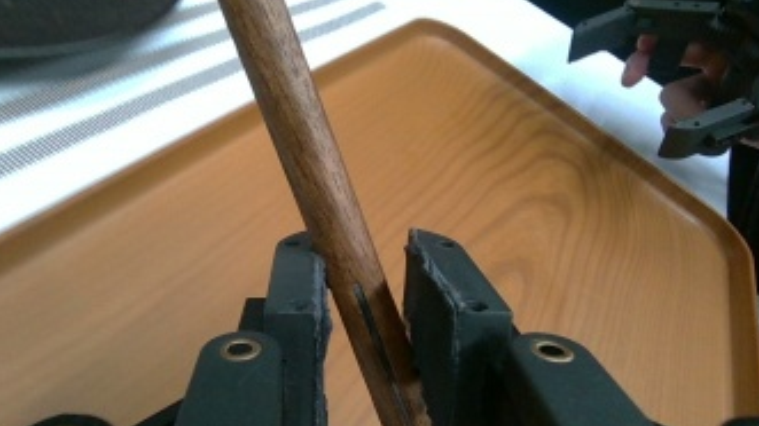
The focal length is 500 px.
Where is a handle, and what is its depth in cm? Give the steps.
Position in the image: (317, 182)
Endpoints: (310, 231), (361, 211)
Size in pixels = √((361 - 310)² + (231 - 211)²) = 55 px
True size ≈ 1.0 cm
Depth = focal length × true size / size in pixels = 500 × 1.0 / 55 = 9.1 cm
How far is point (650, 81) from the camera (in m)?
0.49
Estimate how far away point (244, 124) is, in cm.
22.4
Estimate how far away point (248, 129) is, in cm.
22.7
